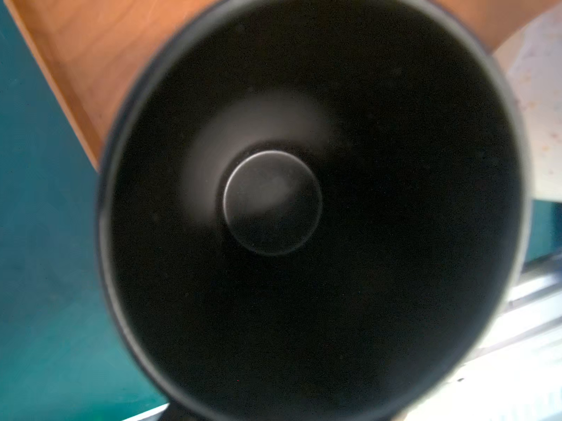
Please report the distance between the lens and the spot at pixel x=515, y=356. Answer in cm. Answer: about 19.3cm
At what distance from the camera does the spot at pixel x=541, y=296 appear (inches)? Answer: about 7.3in
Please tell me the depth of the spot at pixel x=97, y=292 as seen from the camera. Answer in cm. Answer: about 14.2cm
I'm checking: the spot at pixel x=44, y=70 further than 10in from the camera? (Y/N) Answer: N
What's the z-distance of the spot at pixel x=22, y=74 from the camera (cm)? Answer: about 11.9cm
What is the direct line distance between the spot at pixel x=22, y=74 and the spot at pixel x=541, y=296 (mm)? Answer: about 362mm
